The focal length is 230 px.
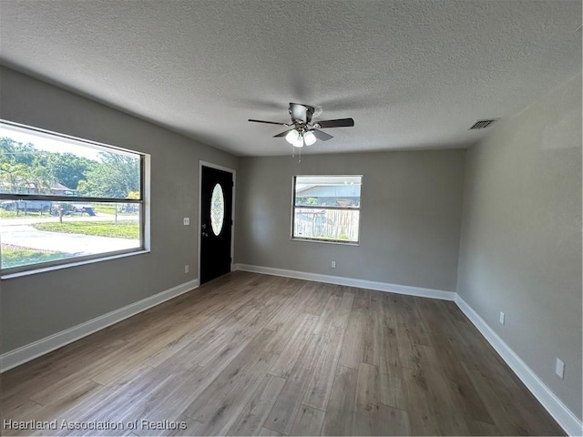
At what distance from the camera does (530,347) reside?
6.74 ft

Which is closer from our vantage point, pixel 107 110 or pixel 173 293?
pixel 107 110

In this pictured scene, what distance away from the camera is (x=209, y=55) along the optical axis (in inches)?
64.9

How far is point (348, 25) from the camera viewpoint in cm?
133

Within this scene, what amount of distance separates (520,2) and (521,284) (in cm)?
227

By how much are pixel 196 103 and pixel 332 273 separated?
3680mm

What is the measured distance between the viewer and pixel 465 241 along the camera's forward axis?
366 cm

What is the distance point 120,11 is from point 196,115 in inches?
58.4

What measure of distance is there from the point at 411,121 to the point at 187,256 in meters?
3.80

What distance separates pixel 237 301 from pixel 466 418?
2.85m

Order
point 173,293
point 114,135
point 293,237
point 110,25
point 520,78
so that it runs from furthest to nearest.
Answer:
point 293,237 > point 173,293 > point 114,135 > point 520,78 > point 110,25

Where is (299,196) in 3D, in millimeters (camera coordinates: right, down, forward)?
(164, -472, 4922)

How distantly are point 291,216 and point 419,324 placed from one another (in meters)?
2.90

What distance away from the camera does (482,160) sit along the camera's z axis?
126 inches

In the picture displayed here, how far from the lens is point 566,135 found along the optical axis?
1770mm

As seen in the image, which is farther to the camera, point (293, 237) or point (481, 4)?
point (293, 237)

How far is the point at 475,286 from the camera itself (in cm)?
324

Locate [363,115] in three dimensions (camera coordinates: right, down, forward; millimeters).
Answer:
(809, -1155, 2600)

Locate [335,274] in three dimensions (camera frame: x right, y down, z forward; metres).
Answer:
(0.88, 1.11, 4.63)

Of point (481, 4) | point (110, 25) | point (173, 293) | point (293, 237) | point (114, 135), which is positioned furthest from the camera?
point (293, 237)

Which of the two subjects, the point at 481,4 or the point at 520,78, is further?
the point at 520,78

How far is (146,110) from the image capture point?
269 centimetres

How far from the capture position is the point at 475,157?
342 centimetres
